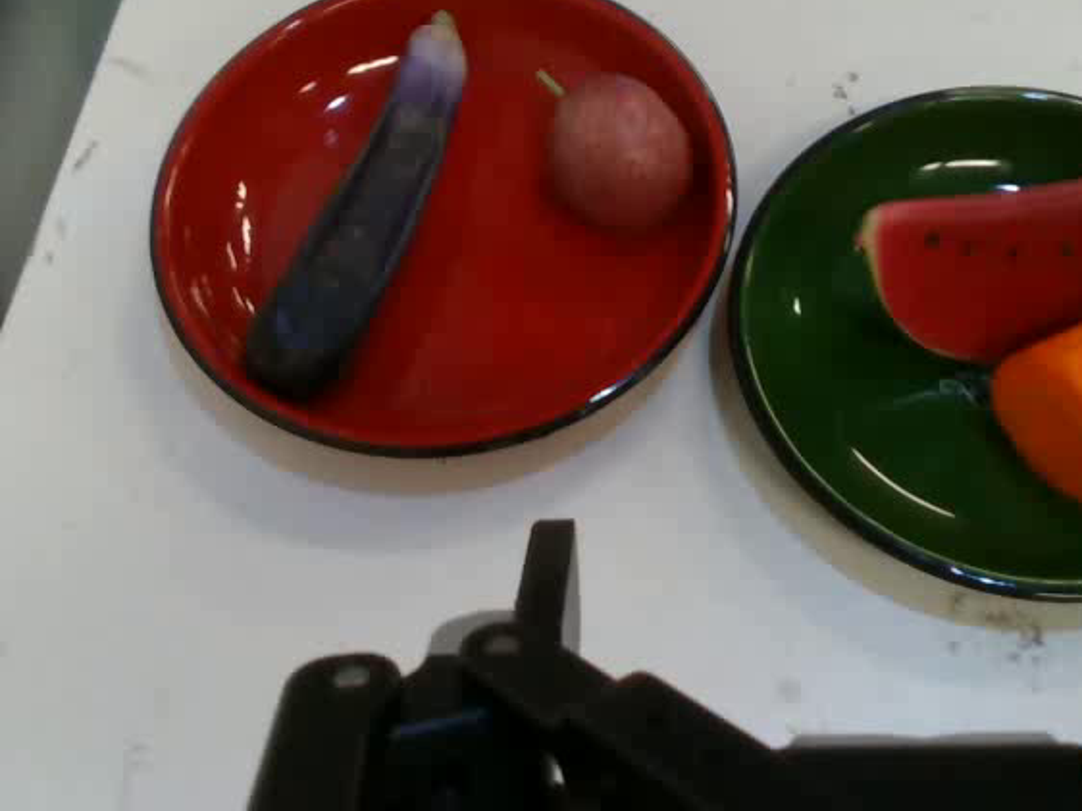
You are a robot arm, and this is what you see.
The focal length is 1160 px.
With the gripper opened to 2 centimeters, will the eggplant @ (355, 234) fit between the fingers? Nope
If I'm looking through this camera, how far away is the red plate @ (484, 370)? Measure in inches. Roughly 18.9 inches
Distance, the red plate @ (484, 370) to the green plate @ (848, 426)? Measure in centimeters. Roughly 14.9 centimeters
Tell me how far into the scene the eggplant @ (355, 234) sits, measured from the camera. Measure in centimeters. Roughly 46.8 centimeters
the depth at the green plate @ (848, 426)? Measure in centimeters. Roughly 45.3 centimeters
